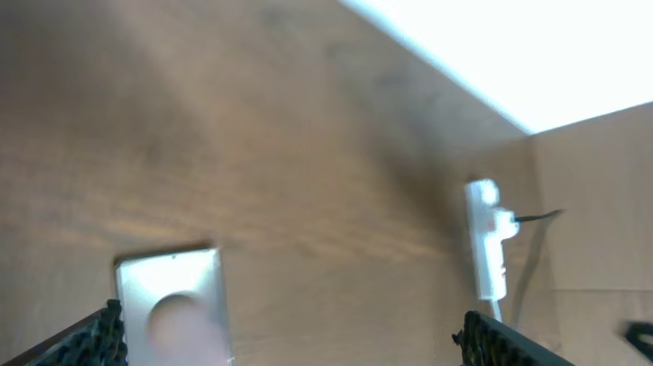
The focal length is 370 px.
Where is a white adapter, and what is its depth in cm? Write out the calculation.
Location: (492, 225)
Opposite edges: (488, 180), (503, 298)
Apparent span = sqrt((503 - 488)**2 + (298 - 180)**2) = 119 px
True span ~ 20.9 cm
Distance from the camera = focal length * true span / apparent span = 370 * 20.9 / 119 = 65.0 cm
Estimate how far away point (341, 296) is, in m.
0.403
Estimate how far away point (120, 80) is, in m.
0.281
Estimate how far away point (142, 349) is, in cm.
25.4
